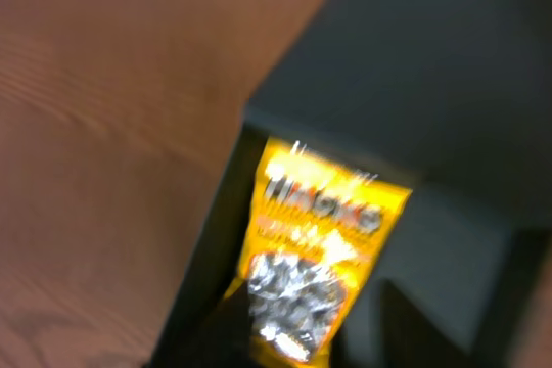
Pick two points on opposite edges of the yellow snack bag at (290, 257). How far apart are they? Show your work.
Actual size ≈ 9.5 cm
Edges: (245, 238), (361, 287)
Size in the image = √((361 - 245)² + (287 - 238)²) = 126 px
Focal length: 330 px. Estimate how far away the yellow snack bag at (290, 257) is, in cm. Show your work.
Depth = focal length · actual size / size in the image = 330 · 9.5 / 126 = 24.9 cm
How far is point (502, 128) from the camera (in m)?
0.25
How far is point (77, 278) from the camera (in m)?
0.34
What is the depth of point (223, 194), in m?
0.24
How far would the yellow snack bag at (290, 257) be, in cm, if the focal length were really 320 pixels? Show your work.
Depth = focal length · actual size / size in the image = 320 · 9.5 / 126 = 24.1 cm
